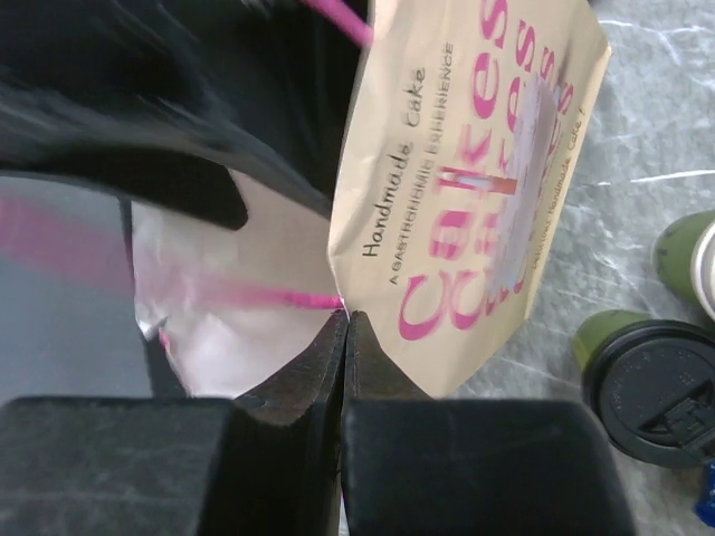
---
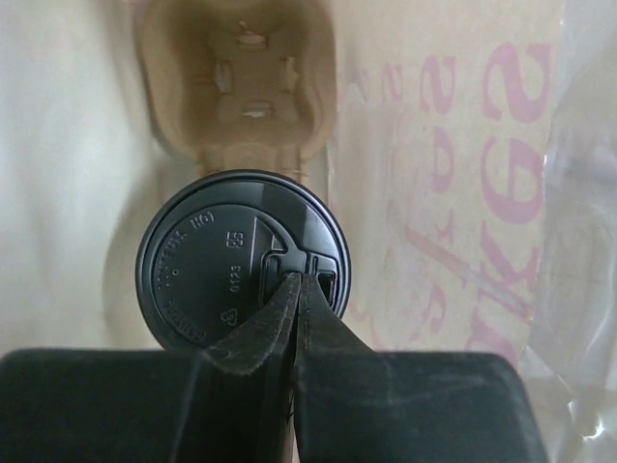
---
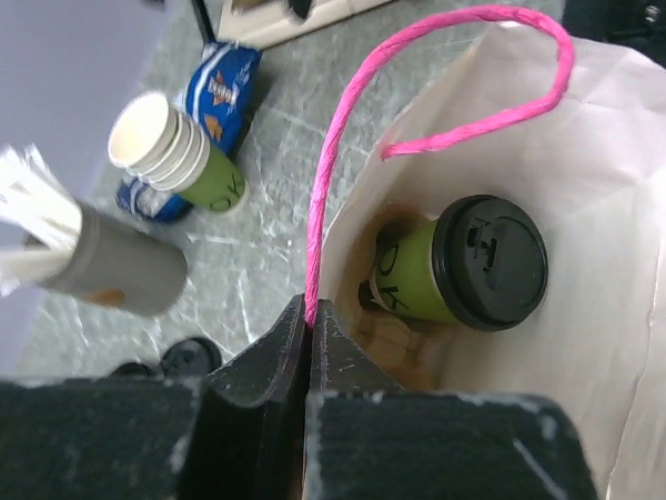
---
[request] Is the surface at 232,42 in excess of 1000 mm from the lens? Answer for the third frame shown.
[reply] no
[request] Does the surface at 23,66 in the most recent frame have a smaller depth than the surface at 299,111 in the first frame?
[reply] no
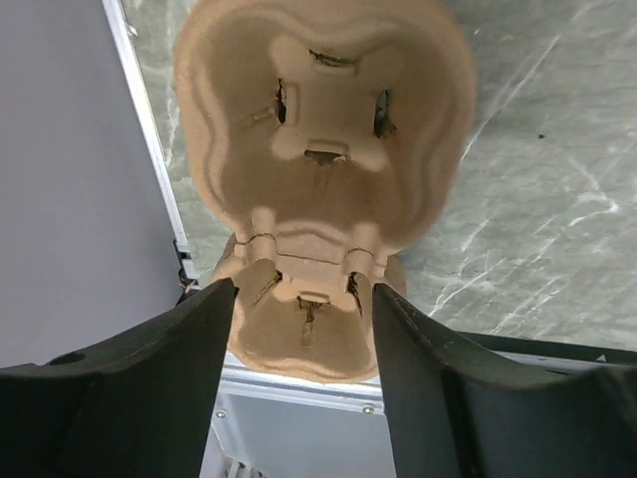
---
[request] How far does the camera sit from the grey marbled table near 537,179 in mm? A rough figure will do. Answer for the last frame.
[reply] 209 mm
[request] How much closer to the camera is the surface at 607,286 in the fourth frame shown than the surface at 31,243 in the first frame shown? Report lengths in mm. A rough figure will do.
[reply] 256 mm
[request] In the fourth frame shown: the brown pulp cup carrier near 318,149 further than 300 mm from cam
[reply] no
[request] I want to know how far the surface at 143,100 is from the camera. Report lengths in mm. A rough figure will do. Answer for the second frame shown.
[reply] 243 mm
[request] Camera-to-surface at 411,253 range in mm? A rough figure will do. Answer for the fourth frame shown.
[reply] 254 mm
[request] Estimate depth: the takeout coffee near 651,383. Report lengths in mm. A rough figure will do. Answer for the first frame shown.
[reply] 258 mm
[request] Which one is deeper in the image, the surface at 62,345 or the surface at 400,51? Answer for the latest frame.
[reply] the surface at 62,345
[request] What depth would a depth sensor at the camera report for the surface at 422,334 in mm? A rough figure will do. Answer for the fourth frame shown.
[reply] 91 mm
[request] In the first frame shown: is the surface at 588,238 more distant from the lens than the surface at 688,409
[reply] yes
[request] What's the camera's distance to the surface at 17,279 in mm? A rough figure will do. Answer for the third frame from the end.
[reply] 244 mm
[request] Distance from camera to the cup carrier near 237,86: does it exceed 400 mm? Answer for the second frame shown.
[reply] no
